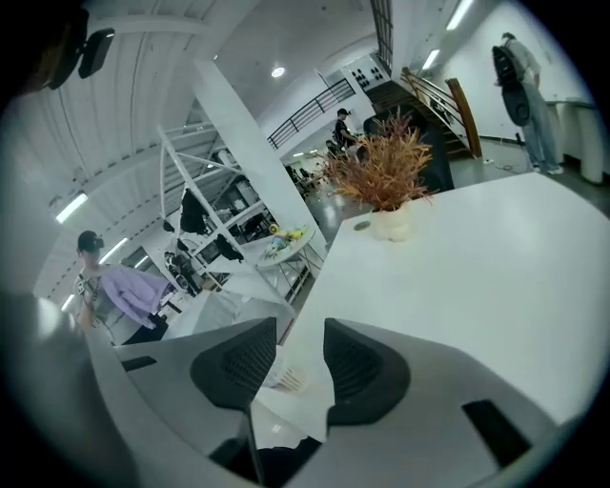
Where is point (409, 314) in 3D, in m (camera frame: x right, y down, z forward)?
(0.157, 0.098, 0.175)

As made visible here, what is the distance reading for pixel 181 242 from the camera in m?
1.985

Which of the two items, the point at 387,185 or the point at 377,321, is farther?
the point at 387,185

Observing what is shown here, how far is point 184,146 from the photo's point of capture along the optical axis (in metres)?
0.878

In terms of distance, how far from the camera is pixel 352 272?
1.045 feet

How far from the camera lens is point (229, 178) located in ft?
4.292

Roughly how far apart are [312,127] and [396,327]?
6210 millimetres

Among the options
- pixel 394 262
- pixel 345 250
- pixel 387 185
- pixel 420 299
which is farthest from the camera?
pixel 345 250

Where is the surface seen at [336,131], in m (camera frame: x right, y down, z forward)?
(0.643, -2.230, 2.285)

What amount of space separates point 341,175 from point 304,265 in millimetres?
1322

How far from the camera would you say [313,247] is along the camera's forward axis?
133.9cm

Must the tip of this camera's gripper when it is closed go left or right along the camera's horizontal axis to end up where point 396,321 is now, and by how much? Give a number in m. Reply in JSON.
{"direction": "right", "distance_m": 0.144}

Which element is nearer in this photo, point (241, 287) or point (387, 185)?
point (387, 185)

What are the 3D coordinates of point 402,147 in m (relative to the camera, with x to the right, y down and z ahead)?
(0.162, -0.164, 0.180)

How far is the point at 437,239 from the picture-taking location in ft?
0.783

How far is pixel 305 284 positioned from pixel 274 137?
20.515ft

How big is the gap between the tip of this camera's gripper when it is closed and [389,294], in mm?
195

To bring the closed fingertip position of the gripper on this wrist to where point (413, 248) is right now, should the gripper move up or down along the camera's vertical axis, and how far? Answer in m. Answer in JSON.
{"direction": "up", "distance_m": 0.052}

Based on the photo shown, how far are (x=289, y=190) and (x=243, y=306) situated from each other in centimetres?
161.3

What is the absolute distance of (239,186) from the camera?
5411mm

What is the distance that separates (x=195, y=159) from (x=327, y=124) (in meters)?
5.263

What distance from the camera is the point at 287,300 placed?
1.336 metres

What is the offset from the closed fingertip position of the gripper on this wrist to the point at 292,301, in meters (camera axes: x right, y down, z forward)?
(-0.102, 0.477, 1.257)

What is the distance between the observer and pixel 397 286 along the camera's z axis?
0.733 ft

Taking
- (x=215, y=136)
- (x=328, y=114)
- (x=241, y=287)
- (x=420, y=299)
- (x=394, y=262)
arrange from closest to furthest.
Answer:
(x=420, y=299)
(x=394, y=262)
(x=215, y=136)
(x=241, y=287)
(x=328, y=114)

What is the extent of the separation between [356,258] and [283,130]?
6613 millimetres

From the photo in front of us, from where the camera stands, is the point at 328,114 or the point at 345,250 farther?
the point at 328,114
